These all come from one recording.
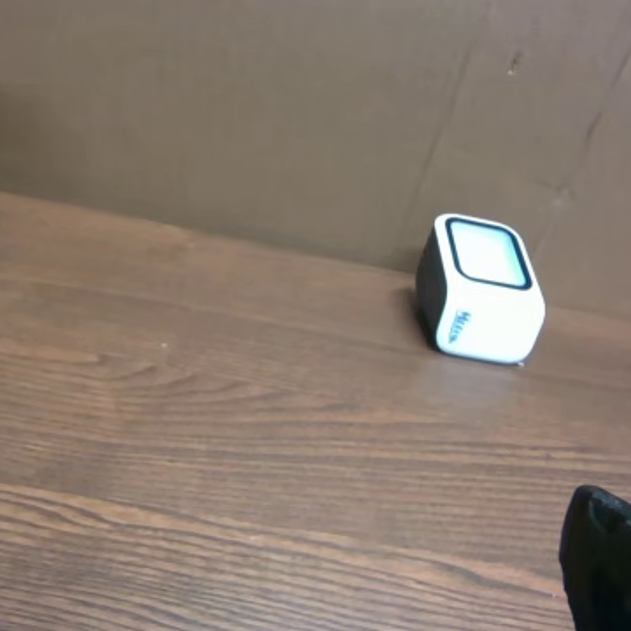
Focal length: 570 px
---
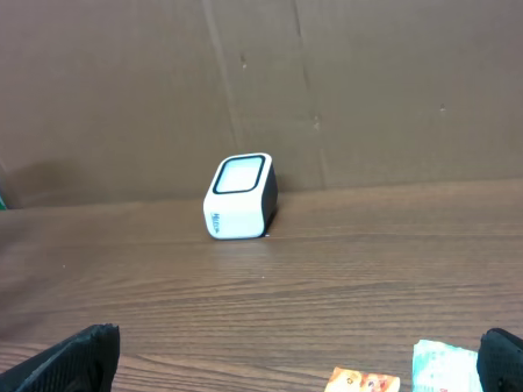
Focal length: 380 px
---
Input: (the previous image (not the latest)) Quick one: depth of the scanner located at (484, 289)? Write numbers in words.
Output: Forty-eight centimetres.
